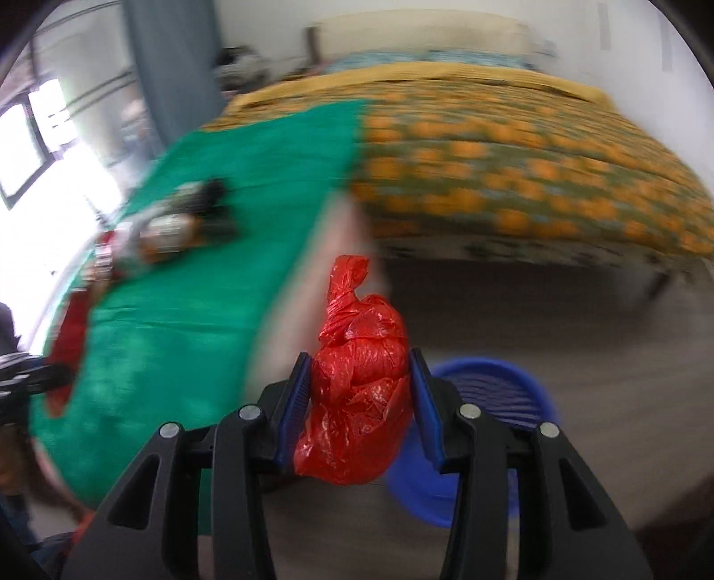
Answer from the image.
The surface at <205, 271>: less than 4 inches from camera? No.
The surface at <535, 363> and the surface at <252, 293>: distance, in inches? ~26.7 inches.
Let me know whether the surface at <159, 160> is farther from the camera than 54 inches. No.
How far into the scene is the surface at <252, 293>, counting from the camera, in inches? ~8.9 inches.
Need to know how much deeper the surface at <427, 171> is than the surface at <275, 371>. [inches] ~9.6 inches.
